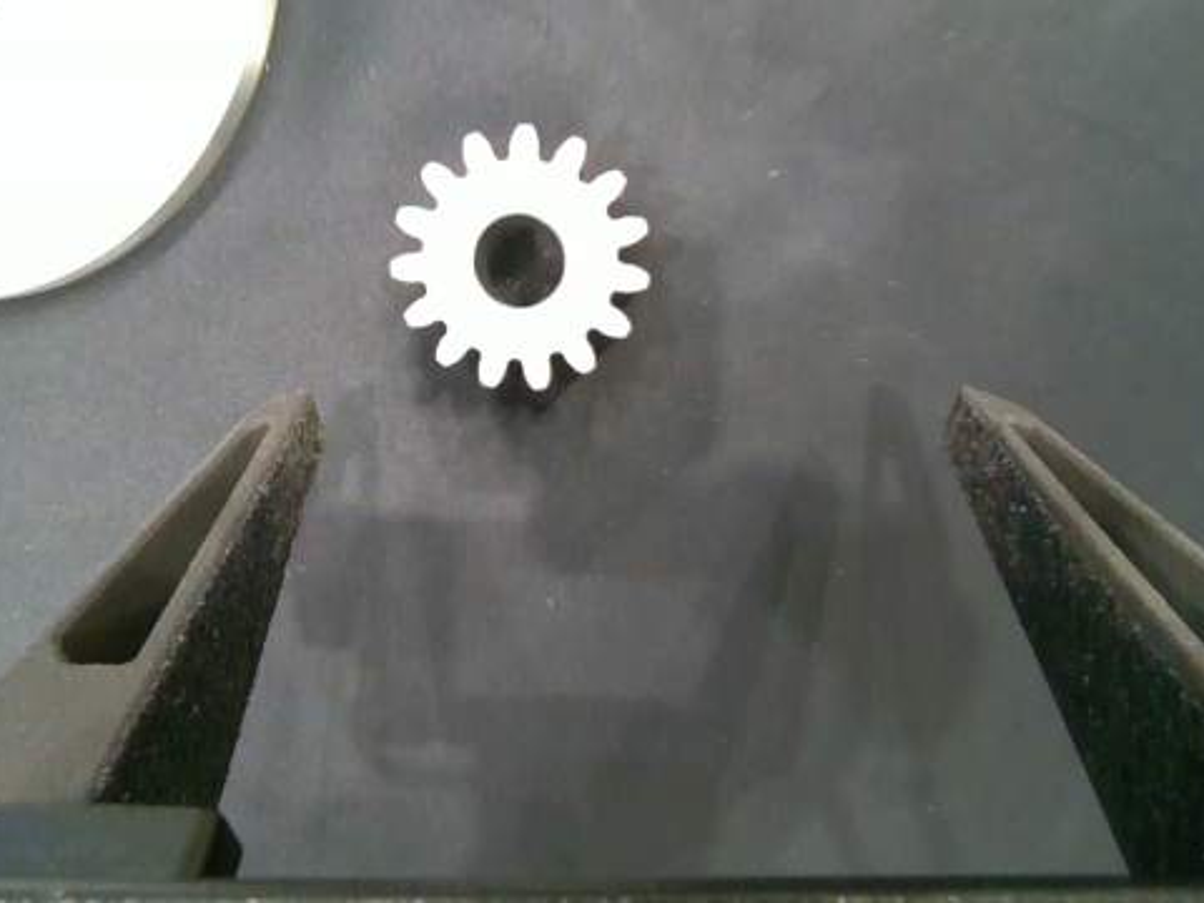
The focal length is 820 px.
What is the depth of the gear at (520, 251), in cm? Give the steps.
Real size: about 3.8 cm
Opposite edges: (520, 126), (520, 362)
Size in pixels = 362 - 126 = 236 px
Distance from the camera = focal length * real size / size in pixels = 820 * 3.8 / 236 = 13.2 cm
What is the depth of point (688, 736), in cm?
17.2
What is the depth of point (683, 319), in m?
0.158
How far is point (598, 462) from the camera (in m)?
0.164
